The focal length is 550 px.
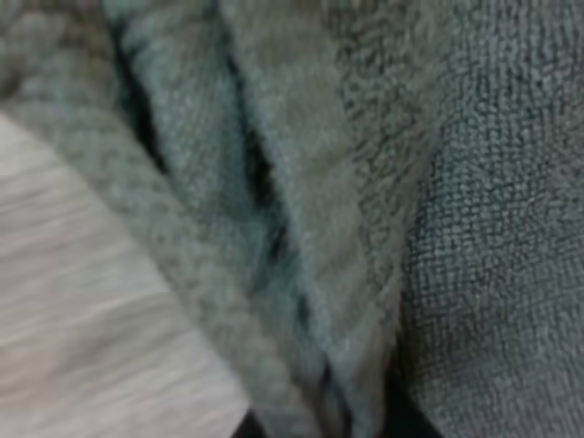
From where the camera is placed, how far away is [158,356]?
12.4 cm

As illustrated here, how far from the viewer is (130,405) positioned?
12.4 cm

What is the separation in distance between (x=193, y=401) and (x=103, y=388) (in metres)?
0.02

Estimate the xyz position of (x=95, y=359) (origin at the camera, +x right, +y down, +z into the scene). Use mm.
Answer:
(-44, 28, 119)

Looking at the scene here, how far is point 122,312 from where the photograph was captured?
119 mm

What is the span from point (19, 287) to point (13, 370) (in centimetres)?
1.8

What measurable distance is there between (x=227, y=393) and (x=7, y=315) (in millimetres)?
51

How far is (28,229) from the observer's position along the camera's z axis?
0.11 metres

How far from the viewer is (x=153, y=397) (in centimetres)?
12.5

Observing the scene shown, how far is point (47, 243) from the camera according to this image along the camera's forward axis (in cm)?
11.0

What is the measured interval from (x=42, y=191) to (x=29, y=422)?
0.05 meters

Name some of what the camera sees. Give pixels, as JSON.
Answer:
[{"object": "folded towel", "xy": [364, 182]}]

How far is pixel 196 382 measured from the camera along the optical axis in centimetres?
12.9

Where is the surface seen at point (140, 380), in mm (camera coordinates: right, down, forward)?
(-36, 33, 123)

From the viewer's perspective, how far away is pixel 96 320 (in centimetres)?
11.7
